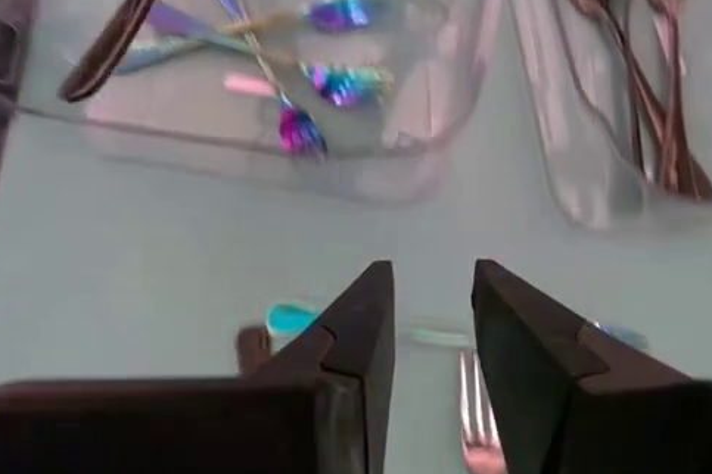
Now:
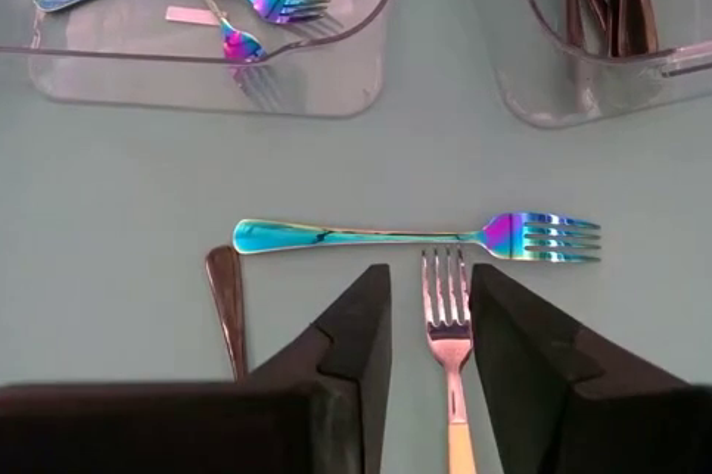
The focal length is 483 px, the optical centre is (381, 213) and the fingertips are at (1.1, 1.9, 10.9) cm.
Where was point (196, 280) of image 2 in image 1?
[222, 357]
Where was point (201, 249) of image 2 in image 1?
[231, 325]
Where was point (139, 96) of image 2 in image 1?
[188, 166]
